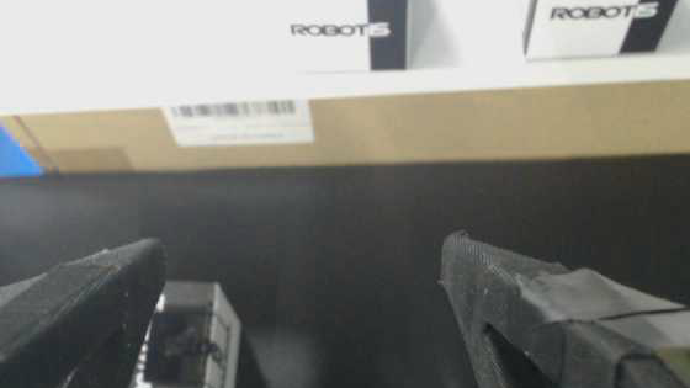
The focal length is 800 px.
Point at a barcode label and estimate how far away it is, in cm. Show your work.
Position in the image: (269, 121)
Endpoints: (169, 126), (311, 121)
Size in the image = √((311 - 169)² + (126 - 121)²) = 142 px
True size ≈ 6.8 cm
Distance = focal length · true size / size in the image = 800 · 6.8 / 142 = 38.3 cm
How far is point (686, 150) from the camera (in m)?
0.394
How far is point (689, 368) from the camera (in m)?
0.087
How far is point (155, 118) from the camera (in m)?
0.380
